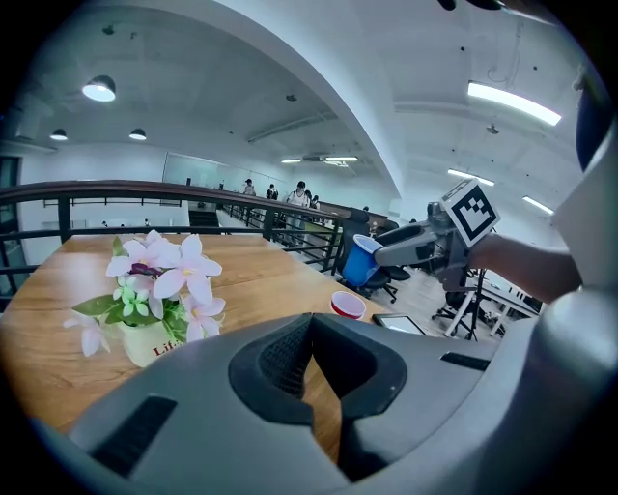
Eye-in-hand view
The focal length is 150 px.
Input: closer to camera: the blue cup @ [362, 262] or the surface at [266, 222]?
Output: The blue cup @ [362, 262].
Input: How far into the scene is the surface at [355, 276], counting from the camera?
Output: 242 mm.
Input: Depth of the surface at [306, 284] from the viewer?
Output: 493 mm.
